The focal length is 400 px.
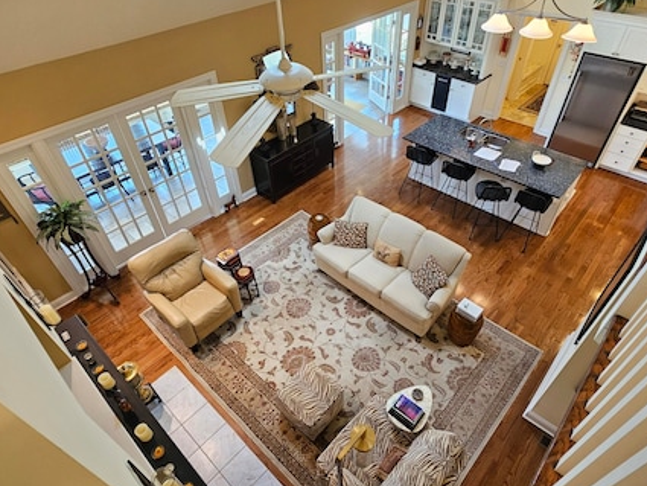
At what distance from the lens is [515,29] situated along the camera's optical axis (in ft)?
22.2

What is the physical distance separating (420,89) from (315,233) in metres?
4.81

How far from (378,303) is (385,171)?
304 centimetres

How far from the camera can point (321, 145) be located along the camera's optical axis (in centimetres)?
650

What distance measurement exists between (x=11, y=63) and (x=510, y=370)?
18.0 feet

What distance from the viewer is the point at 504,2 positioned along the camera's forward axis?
6.52 meters

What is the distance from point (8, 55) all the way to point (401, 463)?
4.55m

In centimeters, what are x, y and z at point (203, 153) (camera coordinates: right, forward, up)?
(-162, 538, 121)

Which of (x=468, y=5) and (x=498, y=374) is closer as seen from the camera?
(x=498, y=374)

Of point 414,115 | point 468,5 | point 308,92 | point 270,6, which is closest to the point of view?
point 308,92

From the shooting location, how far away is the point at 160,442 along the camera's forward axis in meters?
2.74

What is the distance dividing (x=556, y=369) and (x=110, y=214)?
512 centimetres

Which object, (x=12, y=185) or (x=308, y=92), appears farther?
(x=12, y=185)

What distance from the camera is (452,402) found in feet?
12.8

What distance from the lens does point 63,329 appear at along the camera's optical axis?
353 cm

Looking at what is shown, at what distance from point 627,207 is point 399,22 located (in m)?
4.80

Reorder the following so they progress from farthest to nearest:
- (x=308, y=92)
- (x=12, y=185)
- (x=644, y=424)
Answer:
(x=12, y=185) > (x=308, y=92) > (x=644, y=424)

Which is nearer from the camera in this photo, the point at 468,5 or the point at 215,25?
the point at 215,25

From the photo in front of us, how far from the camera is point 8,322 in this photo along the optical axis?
137 centimetres

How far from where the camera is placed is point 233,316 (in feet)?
15.2

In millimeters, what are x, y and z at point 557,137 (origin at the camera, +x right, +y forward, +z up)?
(3995, 6684, 1787)

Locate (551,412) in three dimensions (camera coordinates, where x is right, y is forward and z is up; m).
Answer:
(2.03, 3.49, -1.50)

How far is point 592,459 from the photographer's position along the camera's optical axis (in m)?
1.46
